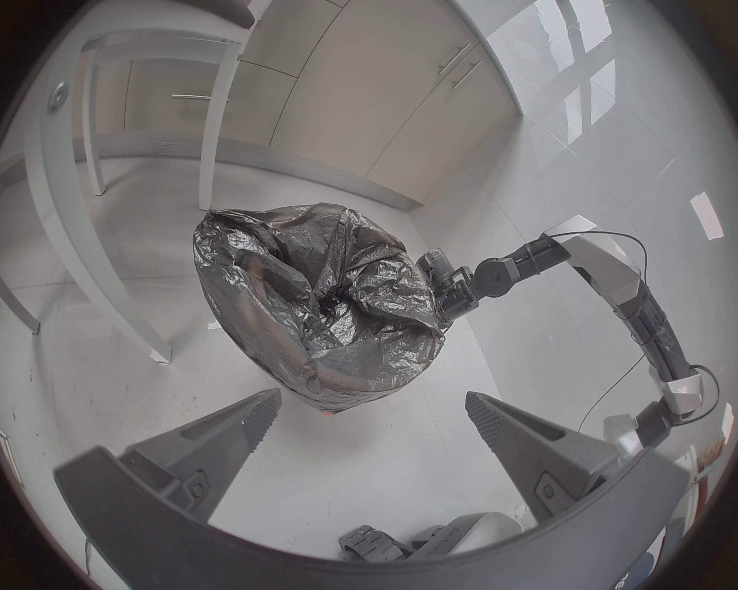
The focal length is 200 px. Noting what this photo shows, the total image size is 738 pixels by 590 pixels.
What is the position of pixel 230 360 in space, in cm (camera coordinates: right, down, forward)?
(-24.1, 11.5, 29.4)

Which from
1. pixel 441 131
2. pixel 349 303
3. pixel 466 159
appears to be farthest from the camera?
pixel 466 159

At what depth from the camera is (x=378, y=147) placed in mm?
612

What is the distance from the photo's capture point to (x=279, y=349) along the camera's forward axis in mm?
129

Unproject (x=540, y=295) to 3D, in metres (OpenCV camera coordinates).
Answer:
(0.657, 0.001, 0.612)

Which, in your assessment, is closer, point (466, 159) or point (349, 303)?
point (349, 303)

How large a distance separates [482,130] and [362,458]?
1.174m

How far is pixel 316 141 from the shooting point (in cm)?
52.6

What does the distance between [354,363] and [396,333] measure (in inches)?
3.29

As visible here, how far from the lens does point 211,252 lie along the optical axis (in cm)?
12.3

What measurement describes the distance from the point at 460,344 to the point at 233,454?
79.8 centimetres

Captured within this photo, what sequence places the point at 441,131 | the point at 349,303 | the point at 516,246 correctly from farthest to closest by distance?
the point at 516,246 → the point at 441,131 → the point at 349,303

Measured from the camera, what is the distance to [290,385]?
0.139 meters

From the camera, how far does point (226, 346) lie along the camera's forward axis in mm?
300

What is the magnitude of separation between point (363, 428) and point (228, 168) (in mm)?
832

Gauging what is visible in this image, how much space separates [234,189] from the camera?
0.472 meters

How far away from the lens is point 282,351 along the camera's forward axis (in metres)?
0.130

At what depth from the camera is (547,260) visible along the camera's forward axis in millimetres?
206

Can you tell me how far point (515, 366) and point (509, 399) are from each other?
6.16 inches

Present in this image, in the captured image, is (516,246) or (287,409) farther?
(516,246)

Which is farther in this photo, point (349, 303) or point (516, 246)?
point (516, 246)

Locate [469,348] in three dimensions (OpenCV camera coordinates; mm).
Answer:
(412, 220, 745)

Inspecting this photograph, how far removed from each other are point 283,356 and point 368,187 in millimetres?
870
